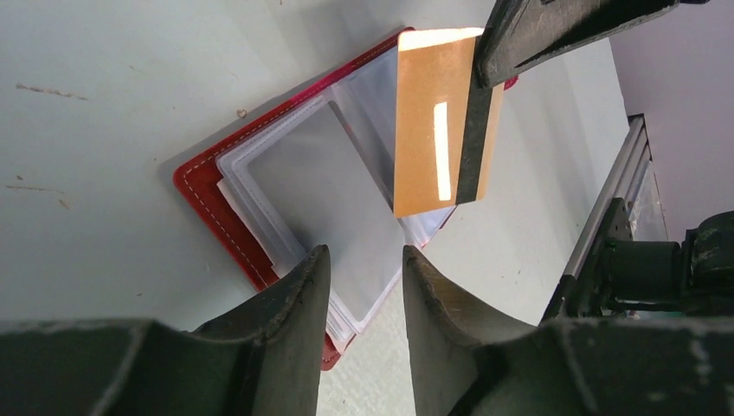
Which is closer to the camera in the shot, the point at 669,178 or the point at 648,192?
the point at 648,192

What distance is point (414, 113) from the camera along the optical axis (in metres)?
0.160

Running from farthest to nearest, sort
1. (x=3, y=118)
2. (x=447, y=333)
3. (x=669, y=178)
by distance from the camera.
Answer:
(x=669, y=178)
(x=3, y=118)
(x=447, y=333)

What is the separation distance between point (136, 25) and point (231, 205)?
0.221 feet

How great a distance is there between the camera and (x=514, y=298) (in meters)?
0.283

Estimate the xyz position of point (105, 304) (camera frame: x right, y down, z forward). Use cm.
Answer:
(-8.2, 2.9, 11.4)

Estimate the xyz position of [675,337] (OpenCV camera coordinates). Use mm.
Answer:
(27, 11, 33)

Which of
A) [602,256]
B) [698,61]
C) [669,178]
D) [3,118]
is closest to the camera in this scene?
[3,118]

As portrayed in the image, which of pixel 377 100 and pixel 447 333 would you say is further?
pixel 377 100

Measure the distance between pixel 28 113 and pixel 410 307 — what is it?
0.126 metres

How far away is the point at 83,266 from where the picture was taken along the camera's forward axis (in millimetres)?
111

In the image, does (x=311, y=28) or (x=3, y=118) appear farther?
(x=311, y=28)

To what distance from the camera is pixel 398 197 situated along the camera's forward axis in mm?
178

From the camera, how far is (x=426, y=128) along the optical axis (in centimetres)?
16.5

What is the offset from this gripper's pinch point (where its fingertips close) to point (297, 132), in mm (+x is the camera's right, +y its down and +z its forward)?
(-28, -49, 3)

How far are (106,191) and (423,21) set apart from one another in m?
0.194

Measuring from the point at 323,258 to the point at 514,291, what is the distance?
20.5 cm

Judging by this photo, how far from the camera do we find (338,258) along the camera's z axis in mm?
160

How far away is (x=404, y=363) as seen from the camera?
20.0 centimetres

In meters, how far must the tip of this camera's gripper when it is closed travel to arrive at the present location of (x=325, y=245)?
0.017

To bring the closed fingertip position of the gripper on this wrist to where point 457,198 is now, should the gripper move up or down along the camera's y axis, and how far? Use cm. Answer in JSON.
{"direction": "up", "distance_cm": 2.3}

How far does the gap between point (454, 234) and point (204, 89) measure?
0.163 m

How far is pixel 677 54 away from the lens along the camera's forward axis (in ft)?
1.672

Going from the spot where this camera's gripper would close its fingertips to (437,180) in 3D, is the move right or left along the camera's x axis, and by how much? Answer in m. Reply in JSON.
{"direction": "right", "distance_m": 0.035}

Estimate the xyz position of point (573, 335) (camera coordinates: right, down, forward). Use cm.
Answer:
(1.8, 1.1, 3.3)

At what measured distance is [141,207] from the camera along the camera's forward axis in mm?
122

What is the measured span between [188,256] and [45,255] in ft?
0.126
